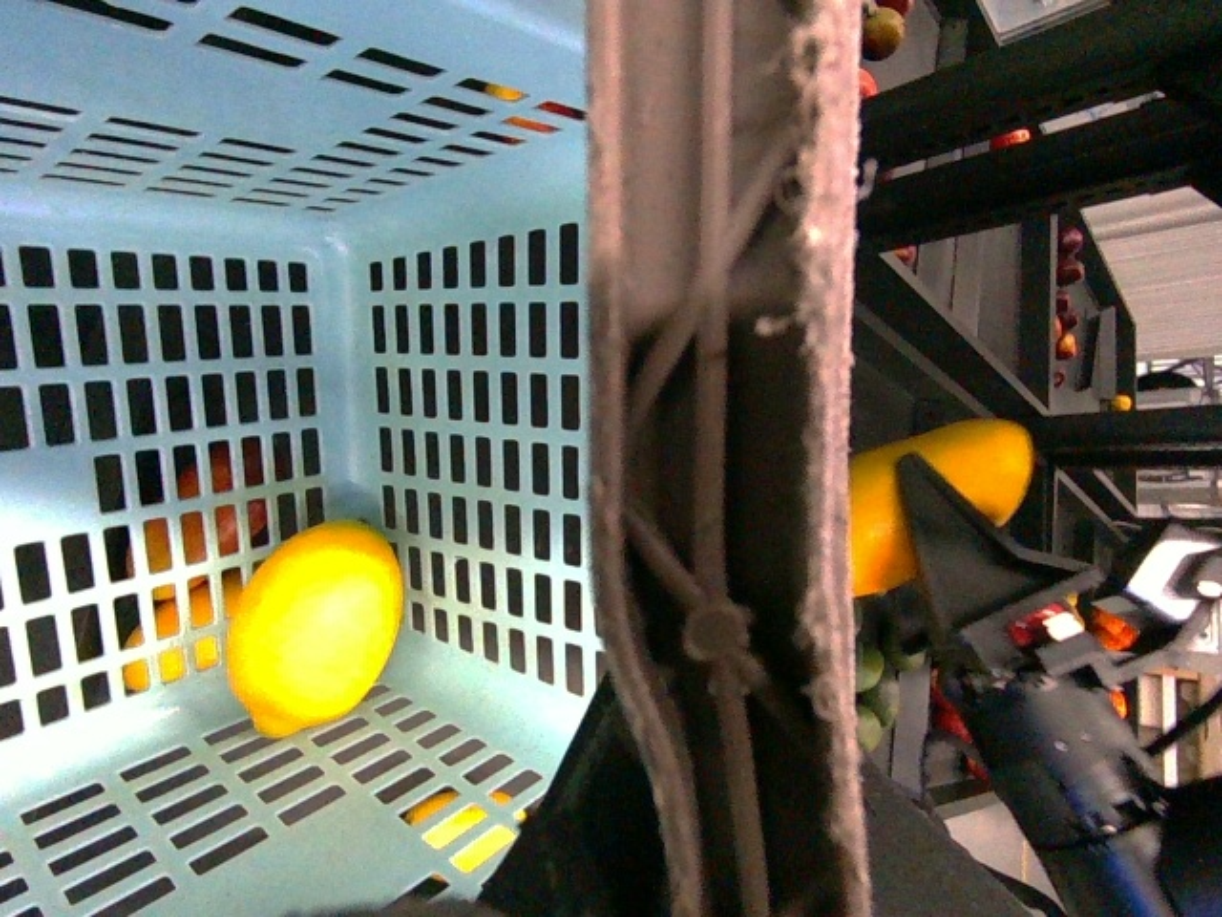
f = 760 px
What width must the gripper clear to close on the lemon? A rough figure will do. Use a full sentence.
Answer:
The lemon measures 0.08 m across.
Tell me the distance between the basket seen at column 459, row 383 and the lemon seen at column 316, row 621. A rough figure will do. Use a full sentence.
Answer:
Measured in 3D, the distance from the basket to the lemon is 0.11 m.
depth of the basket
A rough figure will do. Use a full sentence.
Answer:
The distance from the camera to the basket comes out to 0.30 m.
